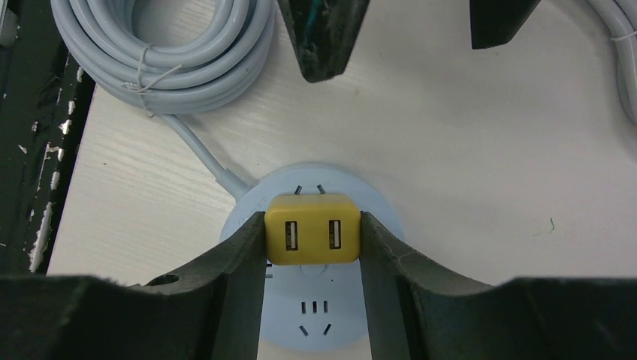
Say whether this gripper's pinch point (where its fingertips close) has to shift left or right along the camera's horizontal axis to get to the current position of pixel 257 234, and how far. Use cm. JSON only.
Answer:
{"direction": "left", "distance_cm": 1.9}

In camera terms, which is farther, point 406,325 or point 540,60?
point 540,60

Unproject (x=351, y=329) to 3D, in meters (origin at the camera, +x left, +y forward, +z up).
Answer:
(-0.020, 0.189, -0.087)

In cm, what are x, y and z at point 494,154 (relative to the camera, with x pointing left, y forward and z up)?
(-11.5, 21.0, 1.8)

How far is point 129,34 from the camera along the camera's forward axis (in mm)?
156

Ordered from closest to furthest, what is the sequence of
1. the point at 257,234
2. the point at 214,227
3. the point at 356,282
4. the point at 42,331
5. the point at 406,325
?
the point at 42,331
the point at 406,325
the point at 257,234
the point at 356,282
the point at 214,227

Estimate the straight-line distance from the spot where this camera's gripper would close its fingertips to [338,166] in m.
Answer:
0.06

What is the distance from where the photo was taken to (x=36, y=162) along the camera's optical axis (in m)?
0.20

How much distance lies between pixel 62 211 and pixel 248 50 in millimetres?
155

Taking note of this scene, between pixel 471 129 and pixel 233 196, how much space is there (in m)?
0.15

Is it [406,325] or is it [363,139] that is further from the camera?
[363,139]

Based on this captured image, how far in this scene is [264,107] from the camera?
20.0 cm

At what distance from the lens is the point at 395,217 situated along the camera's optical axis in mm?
183

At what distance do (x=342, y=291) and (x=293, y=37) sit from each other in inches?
5.76

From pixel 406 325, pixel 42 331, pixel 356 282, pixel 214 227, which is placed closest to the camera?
pixel 42 331

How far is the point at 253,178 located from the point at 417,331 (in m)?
0.16

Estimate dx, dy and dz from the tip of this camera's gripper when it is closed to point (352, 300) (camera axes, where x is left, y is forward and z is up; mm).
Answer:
(-22, 37, -52)

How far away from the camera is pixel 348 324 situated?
18.9 centimetres

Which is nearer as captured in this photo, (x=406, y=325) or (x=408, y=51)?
(x=406, y=325)

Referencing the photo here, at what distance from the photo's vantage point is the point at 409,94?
0.20 metres

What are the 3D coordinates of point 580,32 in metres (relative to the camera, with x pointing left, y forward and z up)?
(-0.166, 0.203, 0.094)

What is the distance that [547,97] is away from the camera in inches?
8.14

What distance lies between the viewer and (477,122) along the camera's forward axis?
207 mm

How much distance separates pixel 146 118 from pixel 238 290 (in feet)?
0.51

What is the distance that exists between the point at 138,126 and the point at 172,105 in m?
0.04

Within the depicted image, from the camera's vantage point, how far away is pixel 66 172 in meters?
0.20

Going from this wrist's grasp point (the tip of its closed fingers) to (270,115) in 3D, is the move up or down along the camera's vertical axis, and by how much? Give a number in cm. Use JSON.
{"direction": "up", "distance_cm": 5.7}
